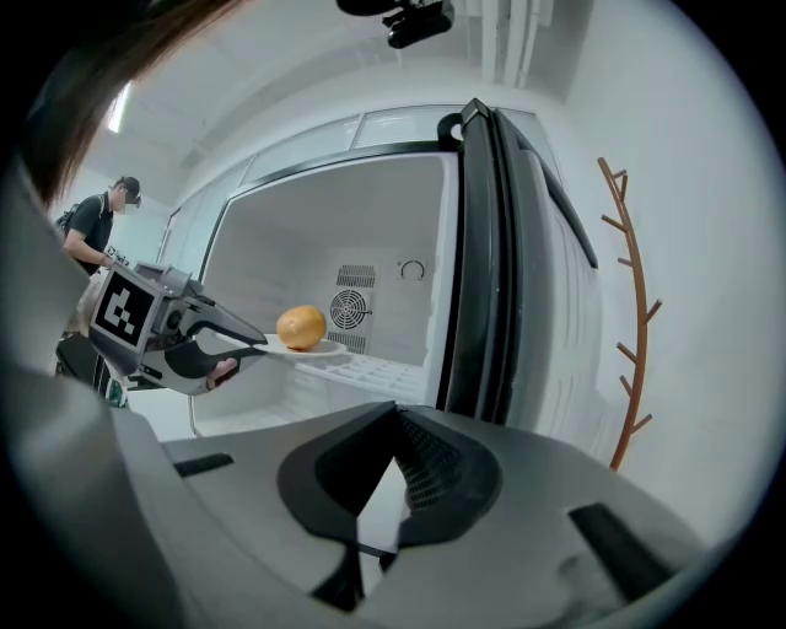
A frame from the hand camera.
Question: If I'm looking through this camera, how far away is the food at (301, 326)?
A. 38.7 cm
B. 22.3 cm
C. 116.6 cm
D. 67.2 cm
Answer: B

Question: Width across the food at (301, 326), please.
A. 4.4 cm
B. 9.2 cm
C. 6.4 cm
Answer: C

